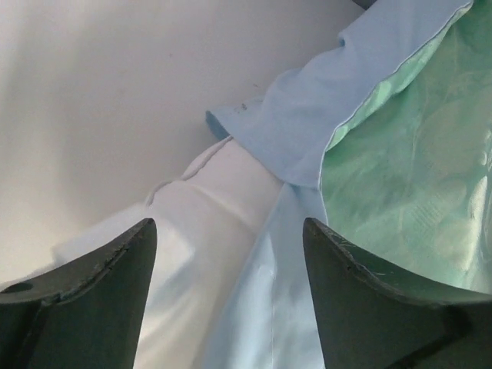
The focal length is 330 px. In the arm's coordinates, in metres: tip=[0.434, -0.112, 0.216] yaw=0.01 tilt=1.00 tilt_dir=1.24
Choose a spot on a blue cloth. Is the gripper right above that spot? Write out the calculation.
Blue cloth: pixel (270, 310)
Going straight down, the gripper lands at: (136, 209)
Offset right in the image ~ 0.037 m
Offset up in the image ~ -0.052 m
Image right, in the arm's axes = (cos(yaw), sin(yaw)) = (cos(0.01), sin(0.01)) = (1.000, 0.010)
Image up, in the arm's axes = (-sin(yaw), cos(yaw)) = (-0.010, 1.000)
Move = offset right * image right + offset up * image up = 0.037 * (1.000, 0.010) + (-0.052) * (-0.010, 1.000) = (0.038, -0.052) m
New position = tip + move = (0.434, -0.112) + (0.038, -0.052) = (0.472, -0.164) m
Length of the move = sqrt(0.038**2 + (-0.052)**2) = 0.064 m
Lined up (within 0.02 m)? 0.064 >= 0.02, so no
